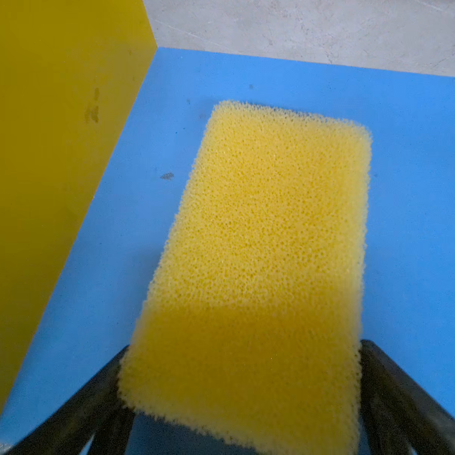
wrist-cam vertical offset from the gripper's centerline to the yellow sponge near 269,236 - Up: 4.1 cm
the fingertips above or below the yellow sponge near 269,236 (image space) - Below
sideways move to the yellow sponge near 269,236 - Right: 0.9 cm
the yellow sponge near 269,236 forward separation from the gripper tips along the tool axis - 1.7 cm
